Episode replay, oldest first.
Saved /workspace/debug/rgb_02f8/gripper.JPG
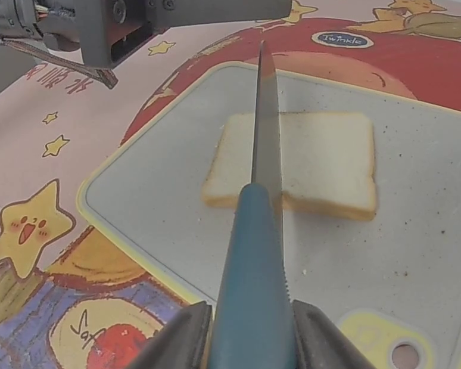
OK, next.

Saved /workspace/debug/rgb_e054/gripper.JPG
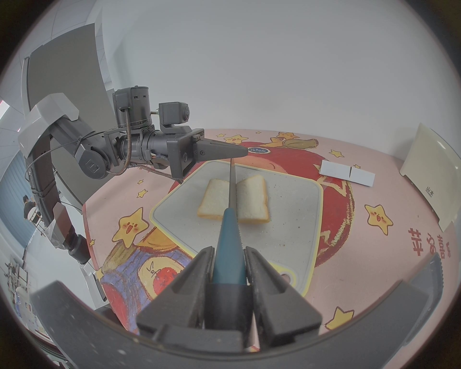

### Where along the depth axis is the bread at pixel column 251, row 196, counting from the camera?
18.6cm.

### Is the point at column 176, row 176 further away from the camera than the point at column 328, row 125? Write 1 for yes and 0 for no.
0

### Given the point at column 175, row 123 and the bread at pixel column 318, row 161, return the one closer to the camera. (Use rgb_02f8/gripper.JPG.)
The bread at pixel column 318, row 161.

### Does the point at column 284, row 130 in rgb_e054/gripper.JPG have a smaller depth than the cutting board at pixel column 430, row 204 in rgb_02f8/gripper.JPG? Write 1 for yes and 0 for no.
0

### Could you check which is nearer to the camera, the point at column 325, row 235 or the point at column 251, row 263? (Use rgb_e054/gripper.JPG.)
The point at column 251, row 263.

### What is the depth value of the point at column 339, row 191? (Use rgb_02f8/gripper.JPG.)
16.4cm.

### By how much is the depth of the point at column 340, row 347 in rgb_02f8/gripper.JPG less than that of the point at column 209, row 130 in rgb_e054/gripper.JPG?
47.9cm.

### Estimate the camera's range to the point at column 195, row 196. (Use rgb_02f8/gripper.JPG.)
20.2cm.

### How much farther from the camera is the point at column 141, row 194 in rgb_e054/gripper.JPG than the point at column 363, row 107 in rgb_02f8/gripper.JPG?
4.2cm.

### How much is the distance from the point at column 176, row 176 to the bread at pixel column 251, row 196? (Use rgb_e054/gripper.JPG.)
11.0cm.

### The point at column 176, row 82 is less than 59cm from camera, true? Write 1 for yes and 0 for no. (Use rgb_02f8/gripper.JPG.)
1

